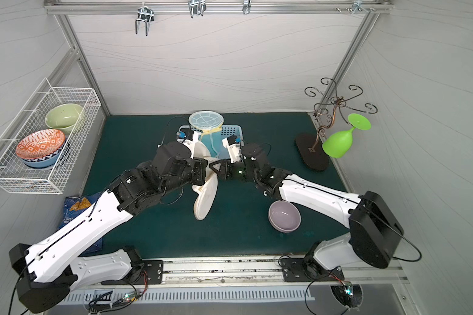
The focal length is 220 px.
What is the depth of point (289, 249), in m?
0.835
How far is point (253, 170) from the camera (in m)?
0.640
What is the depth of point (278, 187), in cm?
59.6
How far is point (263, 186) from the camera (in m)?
0.628
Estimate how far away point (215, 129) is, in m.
1.039
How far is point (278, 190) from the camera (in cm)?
60.1
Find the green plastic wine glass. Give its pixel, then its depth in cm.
(338, 143), 81.5 cm
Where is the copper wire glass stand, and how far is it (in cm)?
(312, 150), 105.6 cm
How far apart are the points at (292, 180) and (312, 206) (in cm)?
7.5
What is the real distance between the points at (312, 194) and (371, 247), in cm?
14.1
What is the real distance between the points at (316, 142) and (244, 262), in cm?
60.1
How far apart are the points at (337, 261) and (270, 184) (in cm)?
25.6
